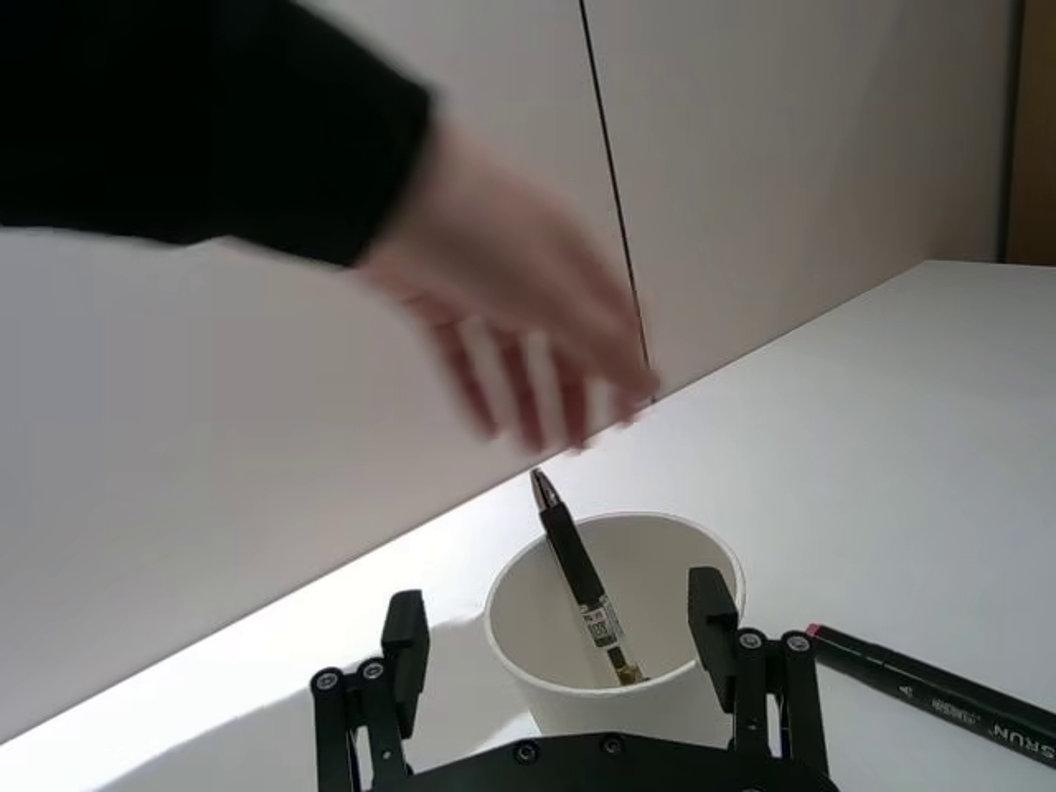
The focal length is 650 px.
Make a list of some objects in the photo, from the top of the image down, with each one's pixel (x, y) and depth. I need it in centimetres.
white cup: [533, 624]; 23.0 cm
black pen: [1028, 730]; 24.7 cm

